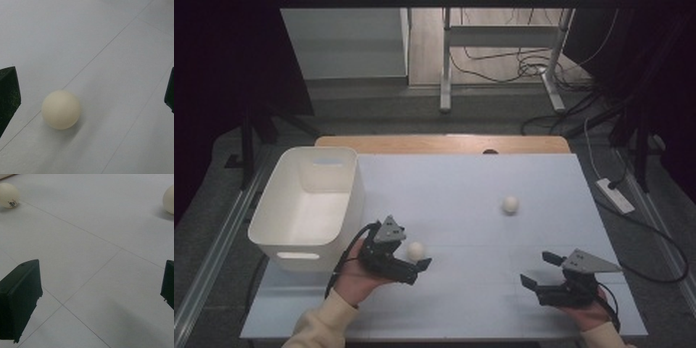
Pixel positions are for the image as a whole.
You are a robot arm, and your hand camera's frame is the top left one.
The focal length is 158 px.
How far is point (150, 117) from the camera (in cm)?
18.5
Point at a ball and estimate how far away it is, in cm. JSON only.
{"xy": [61, 109], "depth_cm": 14.8}
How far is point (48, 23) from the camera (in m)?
0.255
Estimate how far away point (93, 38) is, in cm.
24.5
